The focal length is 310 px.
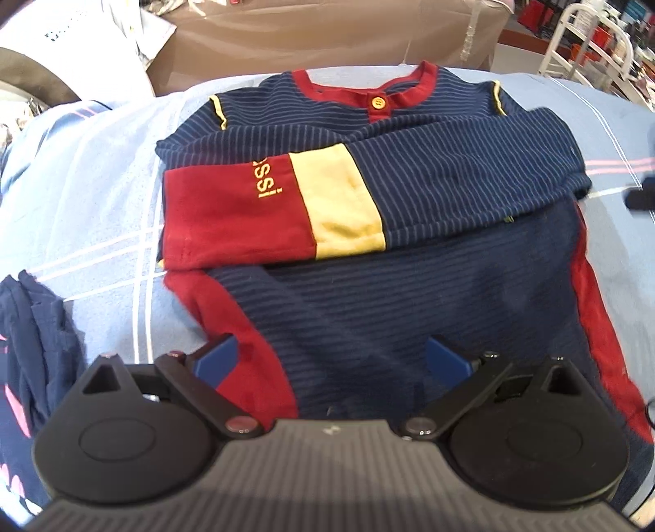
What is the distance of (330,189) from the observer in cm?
20.3

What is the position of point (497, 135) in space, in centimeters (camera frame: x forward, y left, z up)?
(22.3, -14.4, 11.2)

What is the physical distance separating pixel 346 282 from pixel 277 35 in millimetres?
814

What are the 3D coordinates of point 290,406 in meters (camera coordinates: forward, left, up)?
(0.153, 0.024, -0.080)

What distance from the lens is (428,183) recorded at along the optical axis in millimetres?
211

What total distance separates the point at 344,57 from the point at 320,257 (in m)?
0.840

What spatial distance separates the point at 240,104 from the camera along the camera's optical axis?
23.8cm

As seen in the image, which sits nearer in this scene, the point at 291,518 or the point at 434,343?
the point at 291,518

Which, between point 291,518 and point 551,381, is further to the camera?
point 551,381

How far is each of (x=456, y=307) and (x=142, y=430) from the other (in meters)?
0.189

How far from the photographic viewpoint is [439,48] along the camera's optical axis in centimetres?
74.7

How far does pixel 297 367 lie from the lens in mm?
159

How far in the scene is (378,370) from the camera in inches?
6.48

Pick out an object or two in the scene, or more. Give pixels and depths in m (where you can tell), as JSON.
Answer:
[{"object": "white rack", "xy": [590, 44]}, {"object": "light blue blanket", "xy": [102, 196], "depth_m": 0.202}, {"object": "crumpled navy garment", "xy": [32, 339]}]

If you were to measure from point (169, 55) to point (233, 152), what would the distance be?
2.539ft

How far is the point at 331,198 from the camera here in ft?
0.657

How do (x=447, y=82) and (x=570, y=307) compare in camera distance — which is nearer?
(x=570, y=307)

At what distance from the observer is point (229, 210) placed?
19.5cm
